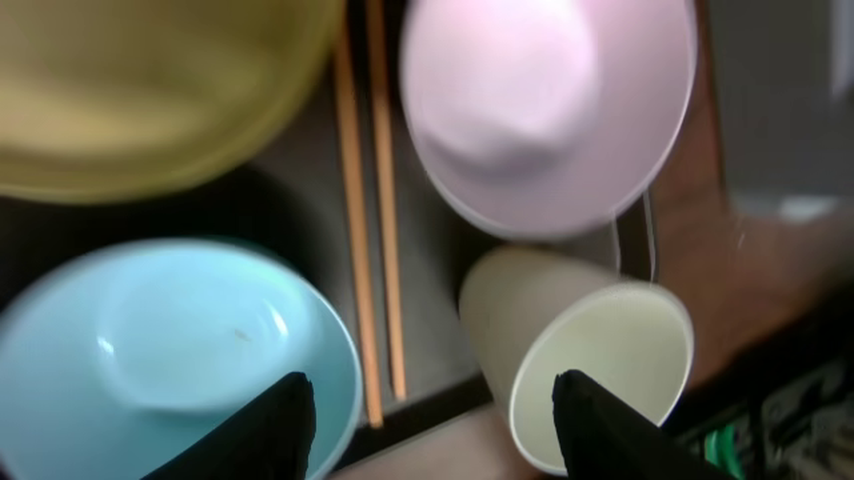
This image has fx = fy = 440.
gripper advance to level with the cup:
5.0 cm
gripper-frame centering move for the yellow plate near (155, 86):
10.4 cm left and 5.3 cm up
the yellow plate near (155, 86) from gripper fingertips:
15.6 cm
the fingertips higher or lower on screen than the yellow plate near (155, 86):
lower
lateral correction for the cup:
right
